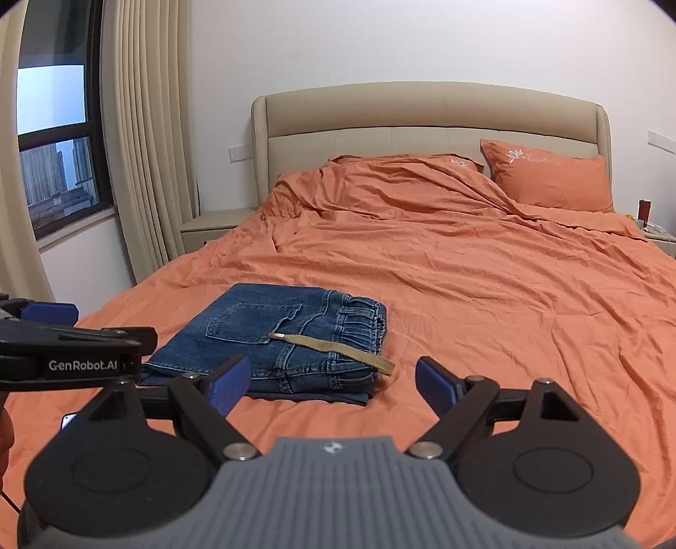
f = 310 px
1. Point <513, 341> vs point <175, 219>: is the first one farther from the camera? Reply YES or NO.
NO
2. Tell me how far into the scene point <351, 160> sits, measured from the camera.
From the viewpoint of this photo, point <351, 160> is 4.5 ft away.
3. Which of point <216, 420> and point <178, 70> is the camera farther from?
Out of point <216, 420> and point <178, 70>, the one further from the camera is point <178, 70>.
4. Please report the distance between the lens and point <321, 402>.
Point <321, 402> has a depth from the camera of 1.2 ft.
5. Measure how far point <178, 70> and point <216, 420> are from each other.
In the real scene, point <178, 70> and point <216, 420> are separated by 6.6 ft, point to point.
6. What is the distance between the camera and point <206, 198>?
The range from the camera to point <206, 198> is 5.9 ft.
